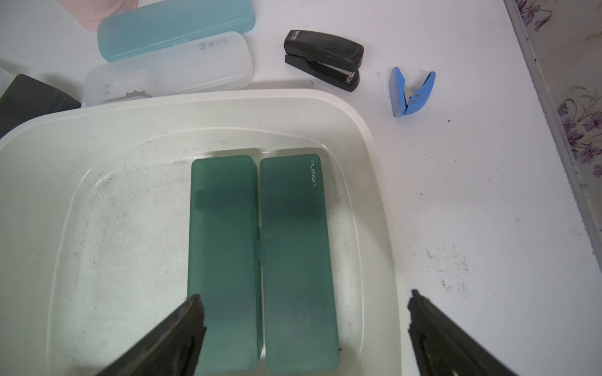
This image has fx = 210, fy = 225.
[request] Is the blue clip at (410,91) lost if only the left half of the frame is kept?
[reply] Yes
[request] To keep clear of the blue clip at (410,91), which way should the gripper head, left or right, from the camera's view?
[reply] Left
